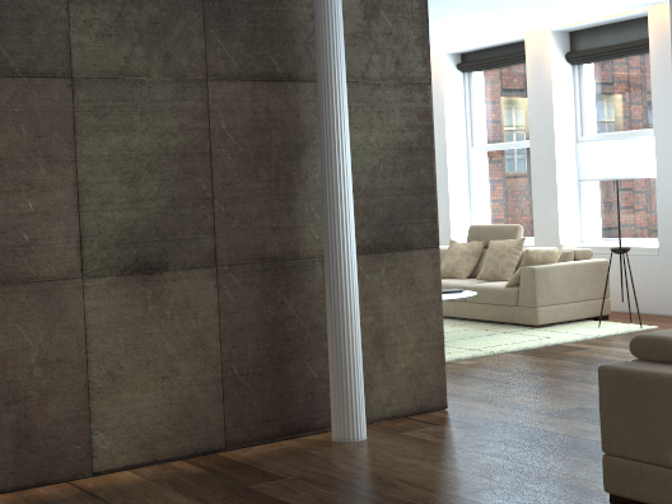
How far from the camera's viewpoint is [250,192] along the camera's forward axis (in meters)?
6.19

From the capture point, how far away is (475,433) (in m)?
6.27

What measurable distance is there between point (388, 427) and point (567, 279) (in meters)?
4.58

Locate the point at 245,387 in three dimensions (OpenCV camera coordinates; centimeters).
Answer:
(-50, 74, 619)

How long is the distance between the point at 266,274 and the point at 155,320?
2.30 feet

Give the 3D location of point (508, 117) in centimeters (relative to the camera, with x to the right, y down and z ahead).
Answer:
(204, -159, 1327)

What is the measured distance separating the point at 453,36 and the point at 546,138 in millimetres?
1500

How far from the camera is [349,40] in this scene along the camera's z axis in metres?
6.54

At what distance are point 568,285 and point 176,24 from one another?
5.85m

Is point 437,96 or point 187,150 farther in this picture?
point 437,96

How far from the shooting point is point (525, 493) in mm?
5020

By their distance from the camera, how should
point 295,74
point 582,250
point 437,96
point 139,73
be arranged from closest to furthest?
point 139,73
point 295,74
point 582,250
point 437,96

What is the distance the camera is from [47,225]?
5.57 meters

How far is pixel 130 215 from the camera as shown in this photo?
5.80 metres

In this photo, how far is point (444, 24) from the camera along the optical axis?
11242 mm

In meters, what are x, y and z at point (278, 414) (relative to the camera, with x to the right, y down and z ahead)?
(-0.32, 0.90, 6.31)

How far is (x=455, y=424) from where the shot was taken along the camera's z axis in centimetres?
654

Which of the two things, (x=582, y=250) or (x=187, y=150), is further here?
(x=582, y=250)

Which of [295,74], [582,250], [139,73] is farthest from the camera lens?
[582,250]

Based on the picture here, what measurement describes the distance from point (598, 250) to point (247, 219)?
642 centimetres

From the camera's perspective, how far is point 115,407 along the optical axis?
5.78 m

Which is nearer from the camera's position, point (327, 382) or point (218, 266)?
point (218, 266)

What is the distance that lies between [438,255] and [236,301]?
4.67 ft
